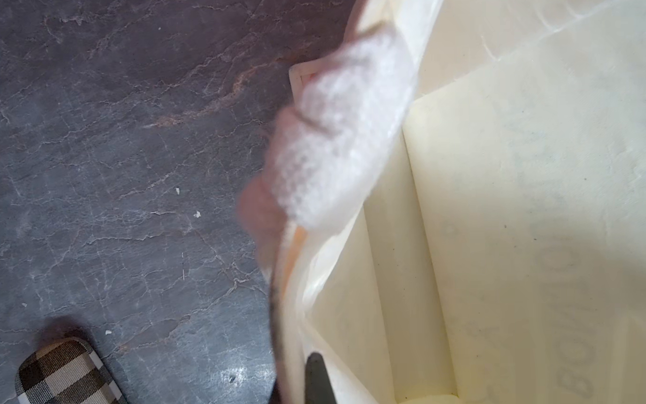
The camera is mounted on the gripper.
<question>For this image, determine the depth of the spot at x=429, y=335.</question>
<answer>Looks like 33.3 cm.</answer>
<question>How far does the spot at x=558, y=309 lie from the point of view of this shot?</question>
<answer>Around 24.8 cm.</answer>
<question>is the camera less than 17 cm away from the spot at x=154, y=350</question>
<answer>No.</answer>
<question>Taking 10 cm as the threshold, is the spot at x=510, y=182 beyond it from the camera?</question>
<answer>Yes.</answer>
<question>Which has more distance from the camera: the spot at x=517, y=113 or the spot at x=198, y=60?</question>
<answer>The spot at x=198, y=60 is deeper.</answer>
